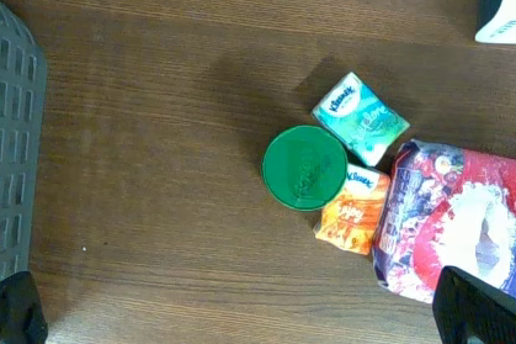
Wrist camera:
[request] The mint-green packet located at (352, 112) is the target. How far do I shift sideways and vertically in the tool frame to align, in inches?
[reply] Right by 4.0 inches, then down by 2.2 inches
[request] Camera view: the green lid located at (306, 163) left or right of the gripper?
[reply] Right
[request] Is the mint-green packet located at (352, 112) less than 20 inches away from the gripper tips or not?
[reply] Yes
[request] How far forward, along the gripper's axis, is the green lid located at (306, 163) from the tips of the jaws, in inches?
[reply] 8.0 inches
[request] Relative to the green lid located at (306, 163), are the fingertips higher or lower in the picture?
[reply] Lower
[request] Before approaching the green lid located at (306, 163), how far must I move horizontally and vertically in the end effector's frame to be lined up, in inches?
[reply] Right by 2.0 inches, then down by 2.9 inches
